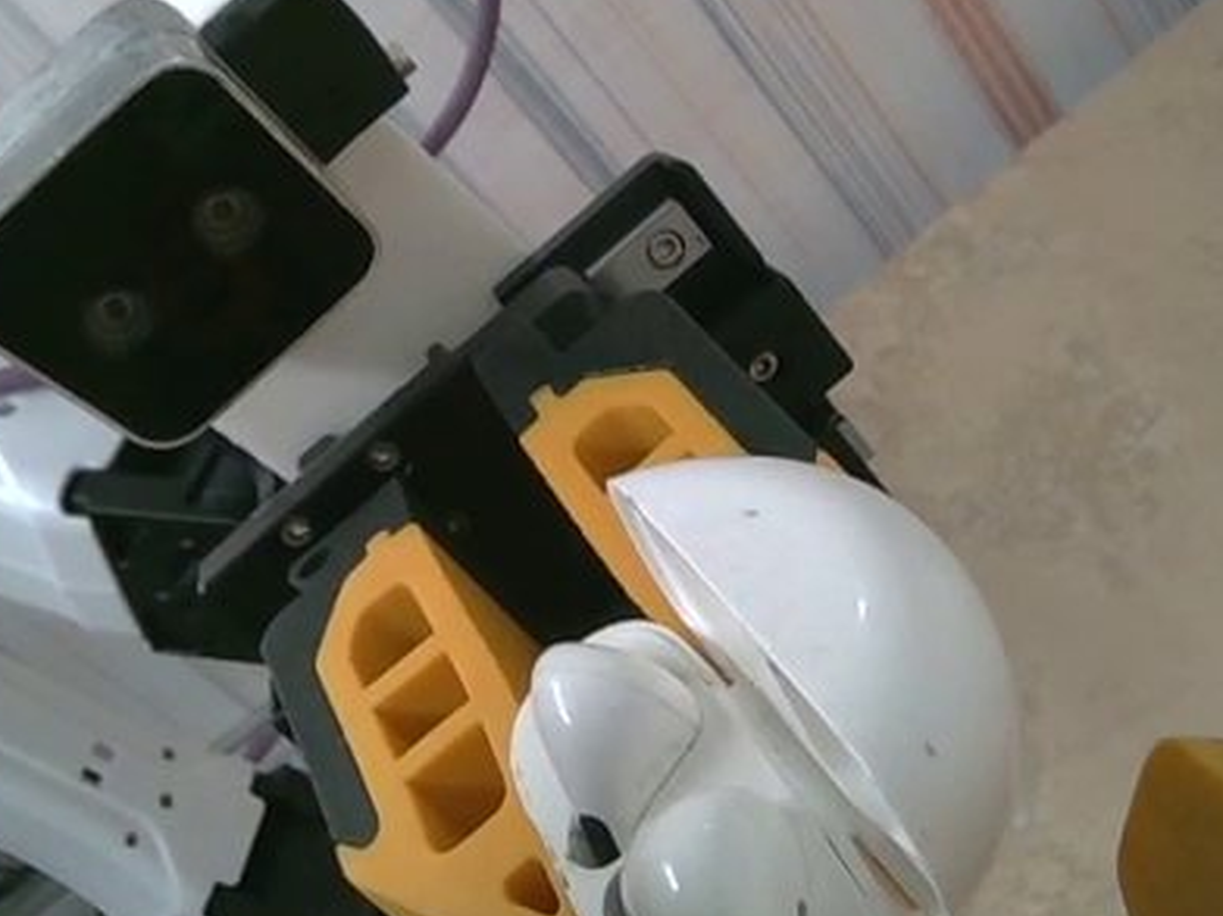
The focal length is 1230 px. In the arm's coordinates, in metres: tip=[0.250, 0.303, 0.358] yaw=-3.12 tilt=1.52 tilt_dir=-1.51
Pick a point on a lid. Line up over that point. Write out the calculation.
Lid: at (821, 592)
Going straight down, the gripper lands at: (549, 840)
Error right in the image ≈ 0.029 m
Error up in the image ≈ 0.001 m
Image right, in the arm's axes = (cos(yaw), sin(yaw)) = (cos(-3.12), sin(-3.12)) = (-1.000, -0.022)
Image up, in the arm's axes = (-sin(yaw), cos(yaw)) = (0.022, -1.000)
Move = error right × image right + error up × image up = 0.029 × (-1.000, -0.022) + 0.001 × (0.022, -1.000) = (-0.029, -0.002) m
New position = tip + move = (0.250, 0.303) + (-0.029, -0.002) = (0.221, 0.301) m
Length of the move = √((-0.029)² + (-0.002)²) = 0.029 m
Lined up to begin with (within 0.02 m)? 0.029 ≥ 0.02, so no
